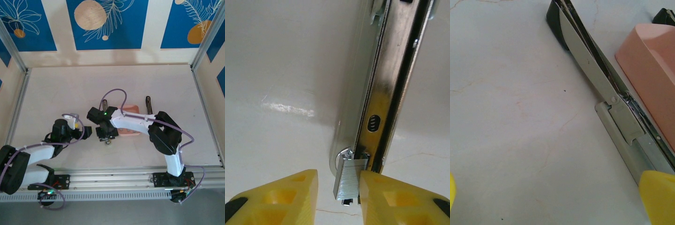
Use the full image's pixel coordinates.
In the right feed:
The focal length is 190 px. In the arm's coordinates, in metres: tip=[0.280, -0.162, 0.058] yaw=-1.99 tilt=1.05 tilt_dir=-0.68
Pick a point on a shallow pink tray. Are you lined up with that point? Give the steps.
Shallow pink tray: pixel (656, 70)
Spot straight below the gripper: (521, 192)
Offset right in the picture ≈ 0.136 m
Offset up in the picture ≈ 0.127 m
Picture right, in the arm's axes = (cos(yaw), sin(yaw)) = (cos(-1.99), sin(-1.99)) = (-0.407, -0.913)
Picture up, in the arm's axes = (-sin(yaw), cos(yaw)) = (0.913, -0.407)
Move = offset right × picture right + offset up × picture up = 0.136 × (-0.407, -0.913) + 0.127 × (0.913, -0.407) = (0.061, -0.176) m
New position = tip + move = (0.280, -0.162) + (0.061, -0.176) = (0.341, -0.338) m
Length of the move = √(0.061² + (-0.176)²) = 0.186 m
Lined up (within 0.02 m)? 0.186 ≥ 0.02, so no
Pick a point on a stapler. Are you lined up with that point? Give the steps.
Stapler: pixel (590, 70)
Spot straight below the gripper: (521, 192)
Offset right in the picture ≈ 0.060 m
Offset up in the picture ≈ 0.118 m
Picture right, in the arm's axes = (cos(yaw), sin(yaw)) = (cos(-1.99), sin(-1.99)) = (-0.407, -0.913)
Picture up, in the arm's axes = (-sin(yaw), cos(yaw)) = (0.913, -0.407)
Move = offset right × picture right + offset up × picture up = 0.060 × (-0.407, -0.913) + 0.118 × (0.913, -0.407) = (0.083, -0.103) m
New position = tip + move = (0.280, -0.162) + (0.083, -0.103) = (0.363, -0.265) m
Length of the move = √(0.083² + (-0.103)²) = 0.132 m
Lined up (within 0.02 m)? 0.132 ≥ 0.02, so no
